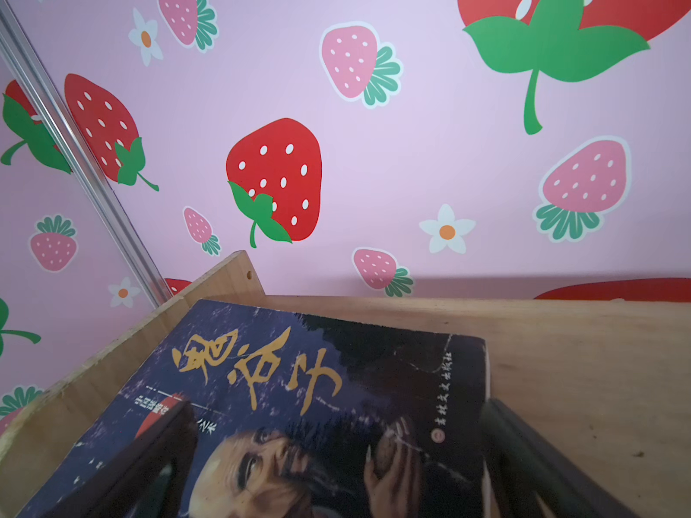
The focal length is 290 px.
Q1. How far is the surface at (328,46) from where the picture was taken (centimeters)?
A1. 32.0 cm

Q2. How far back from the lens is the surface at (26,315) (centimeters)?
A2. 48.9 cm

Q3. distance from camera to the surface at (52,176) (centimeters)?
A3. 52.5 cm

